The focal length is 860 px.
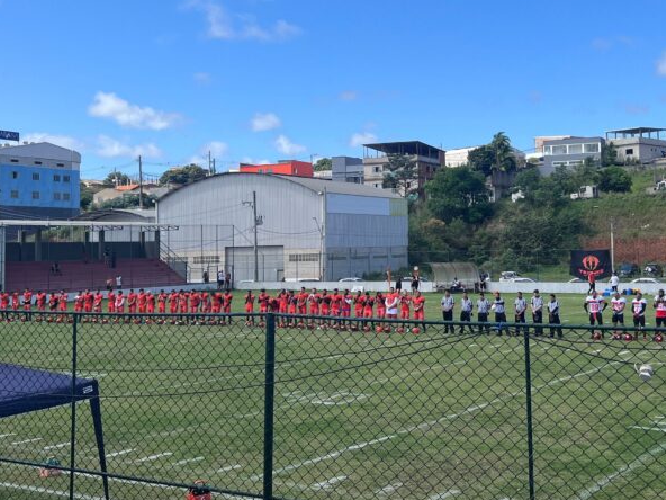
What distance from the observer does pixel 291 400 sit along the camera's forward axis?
14.3 m

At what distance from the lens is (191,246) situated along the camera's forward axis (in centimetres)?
6354

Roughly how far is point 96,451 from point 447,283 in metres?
35.2

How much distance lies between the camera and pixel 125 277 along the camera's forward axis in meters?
53.5

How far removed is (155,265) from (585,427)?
47.6 m

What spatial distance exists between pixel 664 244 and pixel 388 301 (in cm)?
3872

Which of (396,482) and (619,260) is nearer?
(396,482)

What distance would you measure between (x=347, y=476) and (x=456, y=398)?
426cm

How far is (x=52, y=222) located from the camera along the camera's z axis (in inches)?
1922

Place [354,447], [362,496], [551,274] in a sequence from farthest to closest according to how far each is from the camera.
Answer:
[551,274] → [354,447] → [362,496]

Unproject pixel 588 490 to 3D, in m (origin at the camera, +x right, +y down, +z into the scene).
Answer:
(2.66, 2.50, 8.69)

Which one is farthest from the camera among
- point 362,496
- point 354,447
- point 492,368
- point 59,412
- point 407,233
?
point 407,233

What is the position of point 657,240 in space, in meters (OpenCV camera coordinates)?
(23.32, -0.69, 59.64)

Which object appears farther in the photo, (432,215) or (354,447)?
(432,215)

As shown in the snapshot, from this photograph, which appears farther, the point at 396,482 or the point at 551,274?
the point at 551,274

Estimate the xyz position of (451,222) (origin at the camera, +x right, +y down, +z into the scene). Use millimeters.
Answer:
(10292, -2390, 73699)

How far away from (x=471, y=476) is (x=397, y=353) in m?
10.1

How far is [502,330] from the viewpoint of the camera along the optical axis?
568 centimetres

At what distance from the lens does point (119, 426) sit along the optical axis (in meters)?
13.0

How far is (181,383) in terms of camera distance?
16335mm

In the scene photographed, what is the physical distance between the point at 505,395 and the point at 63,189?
6892 cm

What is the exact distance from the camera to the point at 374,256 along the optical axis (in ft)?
200

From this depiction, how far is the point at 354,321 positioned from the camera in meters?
5.12
